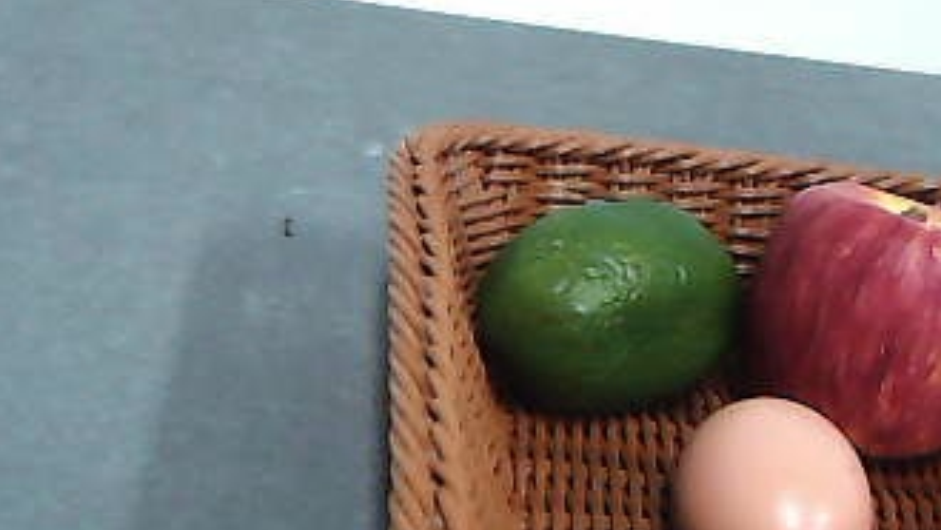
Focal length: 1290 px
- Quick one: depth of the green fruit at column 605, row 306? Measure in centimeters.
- The green fruit at column 605, row 306 sits about 33.5 cm away.
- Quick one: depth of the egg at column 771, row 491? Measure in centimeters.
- The egg at column 771, row 491 sits about 28.8 cm away.
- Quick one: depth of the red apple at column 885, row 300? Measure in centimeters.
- The red apple at column 885, row 300 sits about 33.0 cm away.
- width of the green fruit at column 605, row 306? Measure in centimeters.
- Around 7.2 cm, I'd say.
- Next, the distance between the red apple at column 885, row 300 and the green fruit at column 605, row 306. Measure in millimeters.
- ~70 mm
